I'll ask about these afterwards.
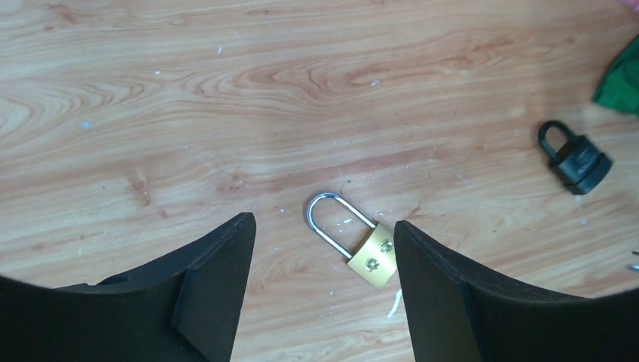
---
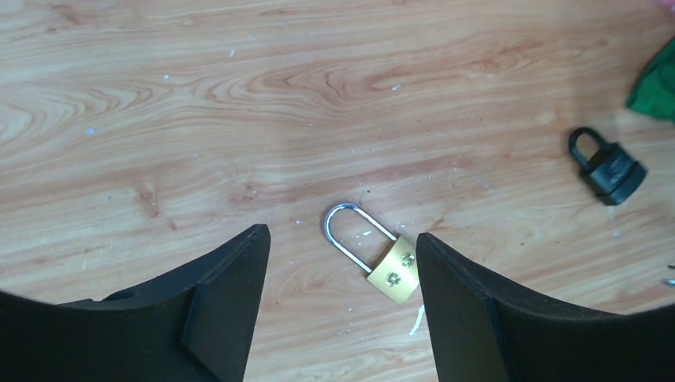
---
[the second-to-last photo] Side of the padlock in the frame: right.
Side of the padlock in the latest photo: right.
